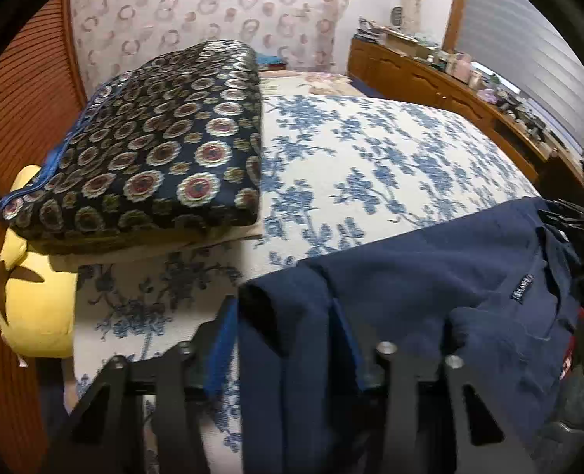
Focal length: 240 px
What distance separates the surface at <230, 336> from the surface at <251, 98>? -> Looks like 136 millimetres.
what depth is the surface at <393, 254> at -> That's 136 millimetres.
Which has the larger depth value, the surface at <288, 278> or the surface at <249, 85>? -> The surface at <249, 85>, it's more distant.
